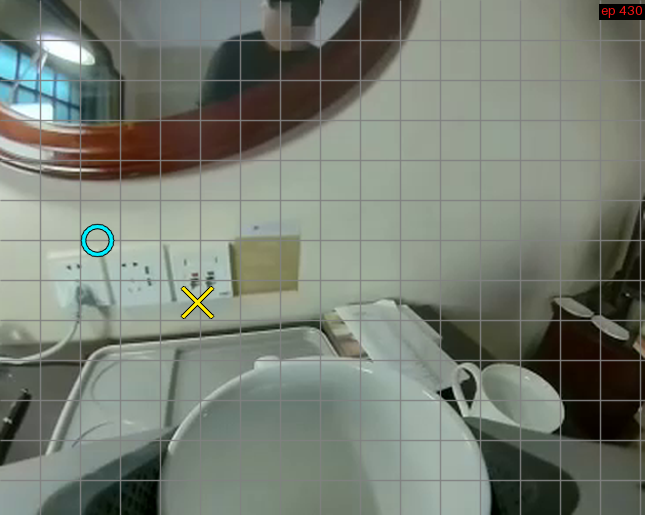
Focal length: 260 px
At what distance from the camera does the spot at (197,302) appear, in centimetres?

38.6cm

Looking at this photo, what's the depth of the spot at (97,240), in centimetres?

31.0cm

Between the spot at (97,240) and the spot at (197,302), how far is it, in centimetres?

17.4cm

